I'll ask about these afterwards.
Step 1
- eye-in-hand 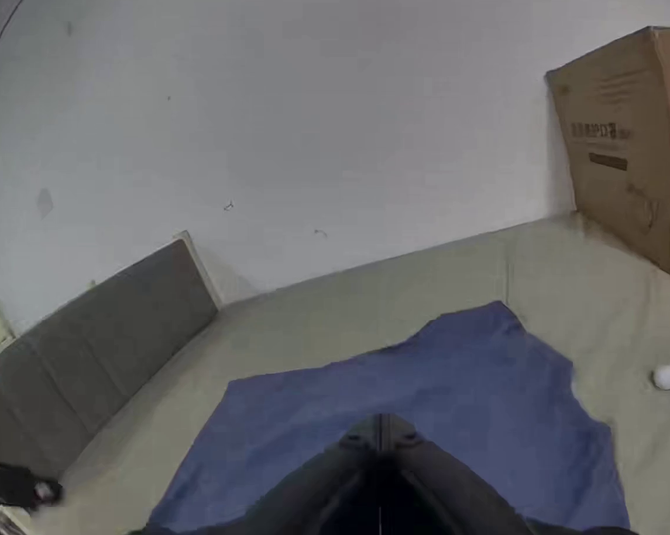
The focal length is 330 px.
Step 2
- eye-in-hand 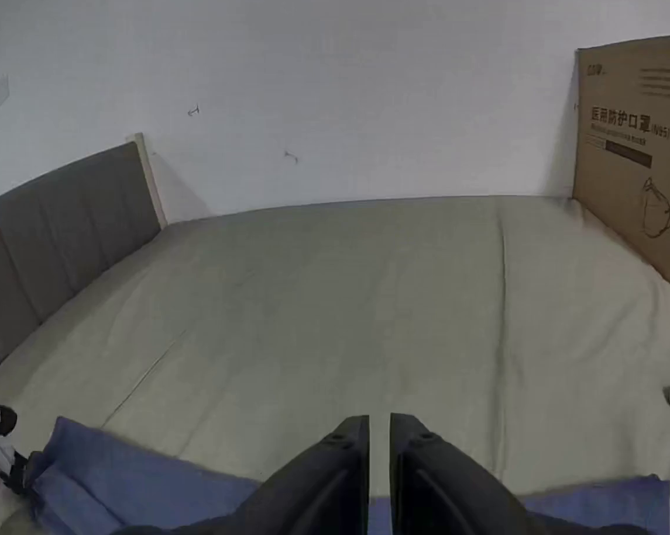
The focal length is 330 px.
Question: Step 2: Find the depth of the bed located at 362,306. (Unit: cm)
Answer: Looks like 52.0 cm.

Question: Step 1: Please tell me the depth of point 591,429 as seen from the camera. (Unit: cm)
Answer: Close to 28.4 cm.

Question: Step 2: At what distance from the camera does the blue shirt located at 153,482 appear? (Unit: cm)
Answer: 28.0 cm or so.

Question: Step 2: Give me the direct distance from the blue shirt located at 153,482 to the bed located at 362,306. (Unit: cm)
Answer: That's roughly 38.5 cm.

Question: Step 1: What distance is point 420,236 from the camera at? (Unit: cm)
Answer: It's roughly 115.0 cm from the lens.

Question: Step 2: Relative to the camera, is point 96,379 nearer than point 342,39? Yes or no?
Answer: Yes

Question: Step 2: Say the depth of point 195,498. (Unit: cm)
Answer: 26.2 cm.

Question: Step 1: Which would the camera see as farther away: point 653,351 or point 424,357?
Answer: Point 424,357 is more distant.

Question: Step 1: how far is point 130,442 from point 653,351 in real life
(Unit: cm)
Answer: Close to 107.2 cm.

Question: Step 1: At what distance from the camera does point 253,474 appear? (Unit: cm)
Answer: It's roughly 44.8 cm from the lens.

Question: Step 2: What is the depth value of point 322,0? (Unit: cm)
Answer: Looks like 79.6 cm.

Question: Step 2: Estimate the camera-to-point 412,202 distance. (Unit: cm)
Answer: Depth: 96.7 cm.

